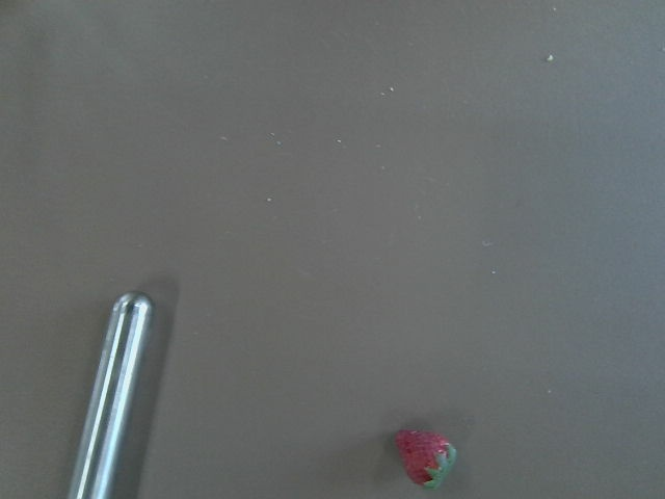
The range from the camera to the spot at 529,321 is 302 mm.
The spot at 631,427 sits 303 mm from the camera.
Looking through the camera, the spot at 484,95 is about 305 mm away.
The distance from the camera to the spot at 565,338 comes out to 302 mm.
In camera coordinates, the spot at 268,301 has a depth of 294 mm.
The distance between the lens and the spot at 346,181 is 299 mm.
